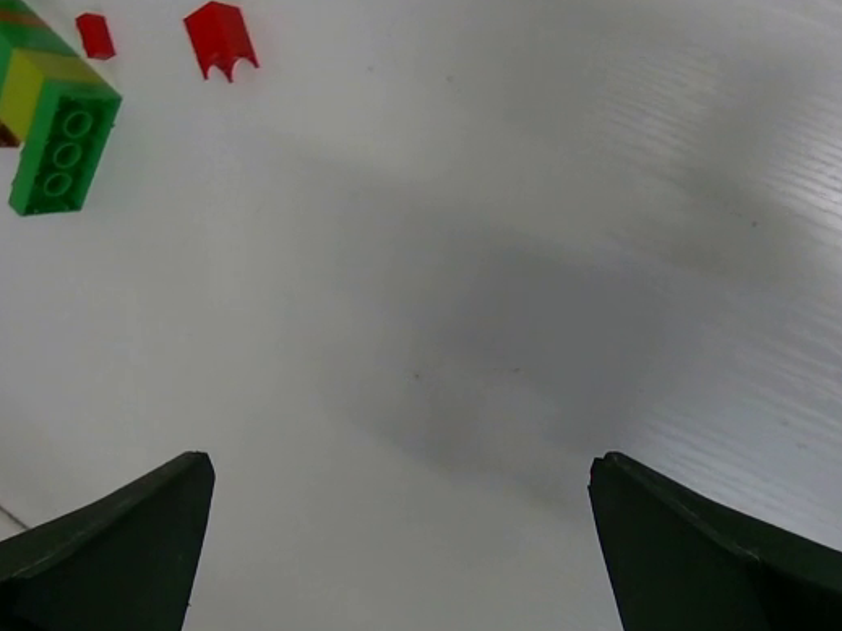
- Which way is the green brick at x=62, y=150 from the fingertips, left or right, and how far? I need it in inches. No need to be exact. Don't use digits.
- Six inches left
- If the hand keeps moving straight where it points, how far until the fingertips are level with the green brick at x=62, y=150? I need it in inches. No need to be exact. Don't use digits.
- Seven inches
